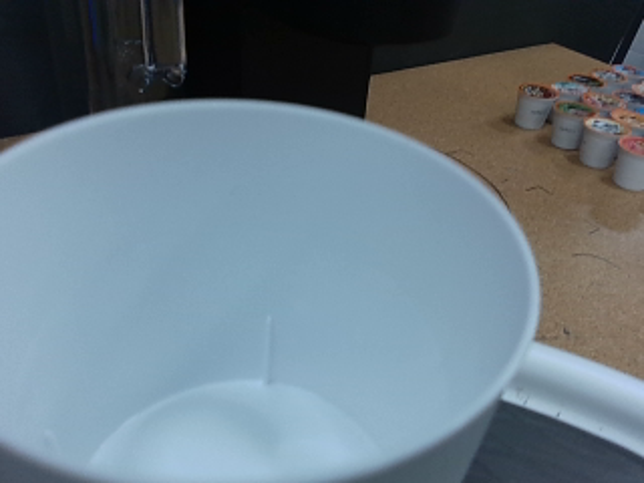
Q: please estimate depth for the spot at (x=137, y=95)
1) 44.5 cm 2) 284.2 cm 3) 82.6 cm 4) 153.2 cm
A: 1
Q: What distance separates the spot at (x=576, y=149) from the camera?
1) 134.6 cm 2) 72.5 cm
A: 2
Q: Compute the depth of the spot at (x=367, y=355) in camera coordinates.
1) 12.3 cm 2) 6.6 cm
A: 1
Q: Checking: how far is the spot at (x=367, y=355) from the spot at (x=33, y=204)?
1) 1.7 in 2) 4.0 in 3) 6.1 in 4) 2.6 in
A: 4
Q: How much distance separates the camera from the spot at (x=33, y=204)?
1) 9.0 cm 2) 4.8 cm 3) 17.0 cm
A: 1
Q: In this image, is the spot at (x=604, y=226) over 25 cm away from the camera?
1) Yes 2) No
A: 1
